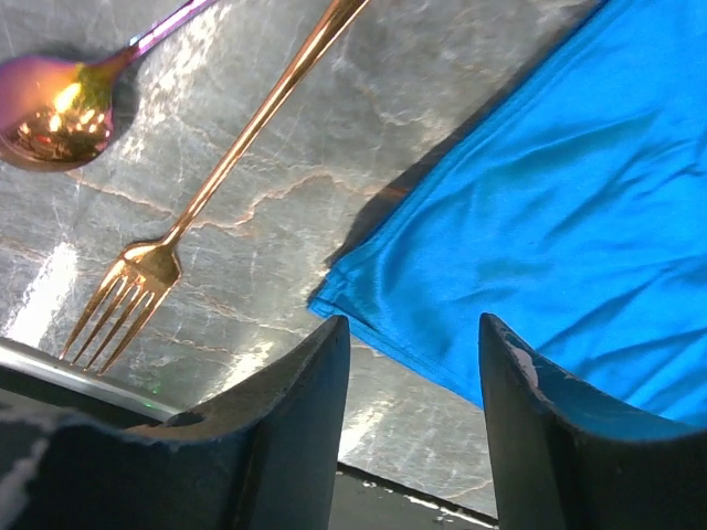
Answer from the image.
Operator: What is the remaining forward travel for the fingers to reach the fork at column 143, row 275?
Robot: 4.3cm
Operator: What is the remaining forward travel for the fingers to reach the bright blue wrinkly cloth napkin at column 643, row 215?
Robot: 8.2cm
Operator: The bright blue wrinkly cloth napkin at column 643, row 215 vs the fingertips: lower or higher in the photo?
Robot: higher
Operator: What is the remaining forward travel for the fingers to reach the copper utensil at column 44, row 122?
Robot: 5.5cm
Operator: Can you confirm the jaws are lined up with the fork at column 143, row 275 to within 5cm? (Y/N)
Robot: N
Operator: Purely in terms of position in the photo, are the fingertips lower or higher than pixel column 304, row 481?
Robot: higher
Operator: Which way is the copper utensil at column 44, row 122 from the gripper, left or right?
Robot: left
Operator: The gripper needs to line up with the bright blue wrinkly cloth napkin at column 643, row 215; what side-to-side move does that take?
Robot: right: 11.0cm
